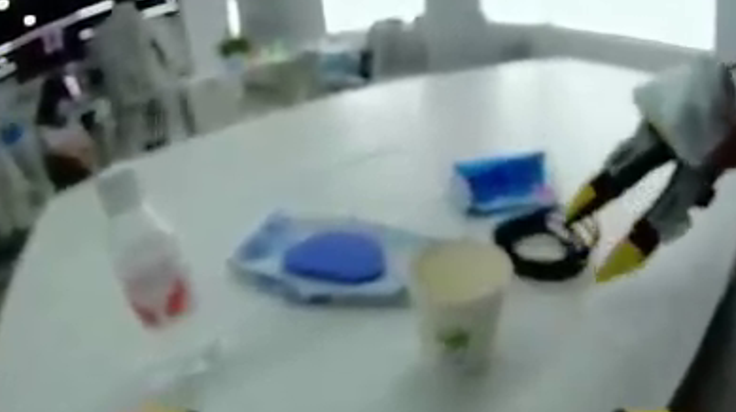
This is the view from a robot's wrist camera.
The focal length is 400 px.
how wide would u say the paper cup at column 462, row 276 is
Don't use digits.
six centimetres
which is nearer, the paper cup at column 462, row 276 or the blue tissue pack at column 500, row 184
the paper cup
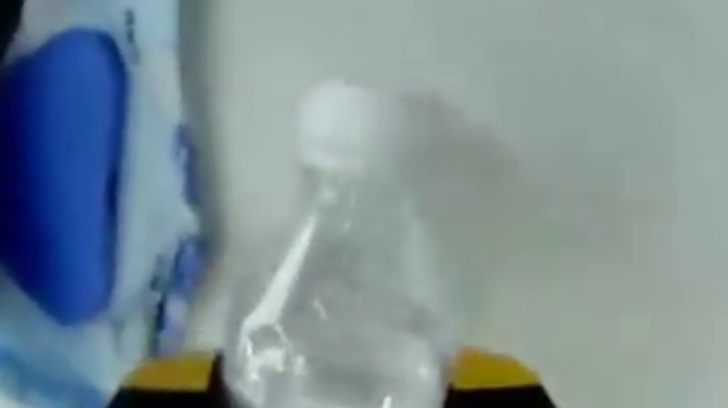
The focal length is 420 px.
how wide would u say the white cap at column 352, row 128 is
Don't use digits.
three centimetres
